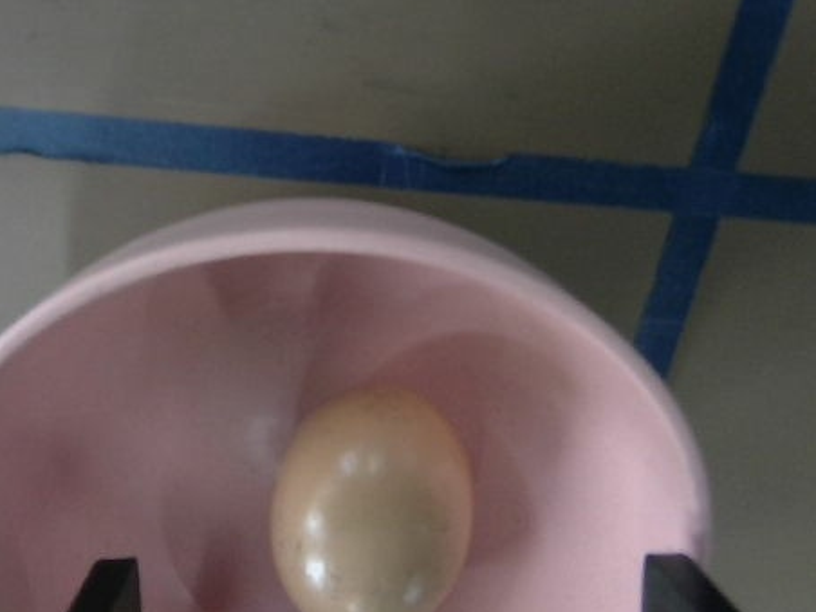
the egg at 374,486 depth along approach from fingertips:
0.9 cm.
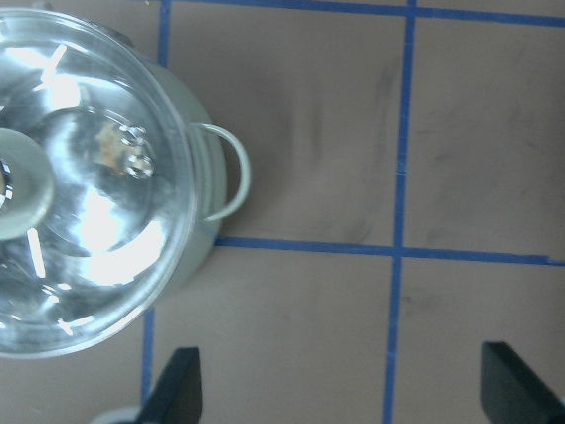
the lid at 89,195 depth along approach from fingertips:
23.4 cm.
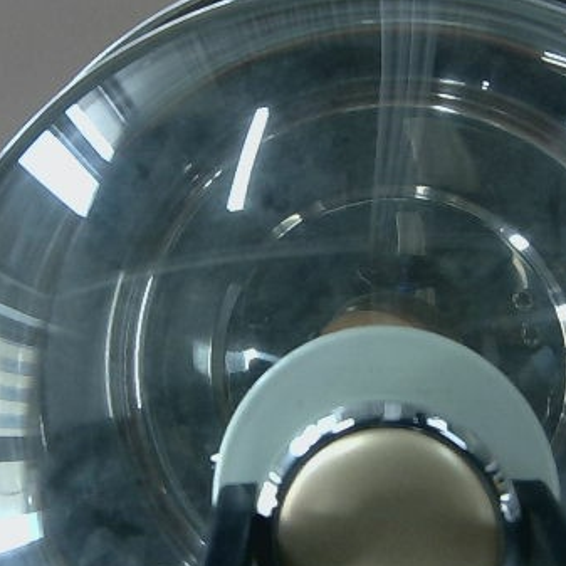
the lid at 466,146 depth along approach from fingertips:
9.2 cm.
